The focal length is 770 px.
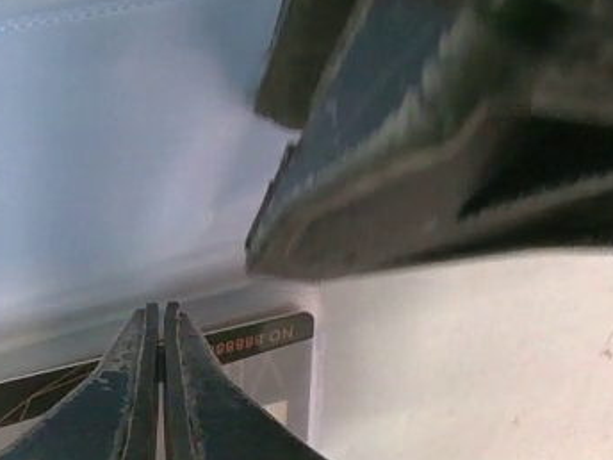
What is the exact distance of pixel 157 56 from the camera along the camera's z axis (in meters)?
0.130

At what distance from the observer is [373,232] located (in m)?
0.107

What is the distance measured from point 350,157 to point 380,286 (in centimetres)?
11.4

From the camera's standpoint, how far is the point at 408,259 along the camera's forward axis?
11.5cm

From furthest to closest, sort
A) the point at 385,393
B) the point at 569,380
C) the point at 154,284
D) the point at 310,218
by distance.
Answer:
1. the point at 569,380
2. the point at 385,393
3. the point at 154,284
4. the point at 310,218

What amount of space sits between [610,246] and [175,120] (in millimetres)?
73

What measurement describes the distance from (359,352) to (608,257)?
0.279 feet

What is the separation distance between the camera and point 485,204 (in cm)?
9.7

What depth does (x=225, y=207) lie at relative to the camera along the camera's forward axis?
0.153 metres

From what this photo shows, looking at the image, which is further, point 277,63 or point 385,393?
point 385,393

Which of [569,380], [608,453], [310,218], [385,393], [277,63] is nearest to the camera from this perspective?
[310,218]

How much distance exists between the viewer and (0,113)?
11.9 cm

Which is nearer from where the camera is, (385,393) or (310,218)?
(310,218)

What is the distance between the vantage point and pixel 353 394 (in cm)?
21.3

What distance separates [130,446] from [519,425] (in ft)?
0.690

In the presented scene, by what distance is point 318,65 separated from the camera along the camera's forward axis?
12.6 centimetres

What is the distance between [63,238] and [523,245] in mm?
77

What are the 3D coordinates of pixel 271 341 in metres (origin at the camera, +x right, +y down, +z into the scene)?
(-0.008, 0.025, 0.176)

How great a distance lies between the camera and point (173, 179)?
0.143m

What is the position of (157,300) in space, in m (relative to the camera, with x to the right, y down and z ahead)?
(-0.031, 0.014, 0.155)

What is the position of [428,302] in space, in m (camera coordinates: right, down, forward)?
(0.031, 0.019, 0.209)

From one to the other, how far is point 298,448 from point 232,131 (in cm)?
7.6

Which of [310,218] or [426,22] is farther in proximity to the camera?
[310,218]
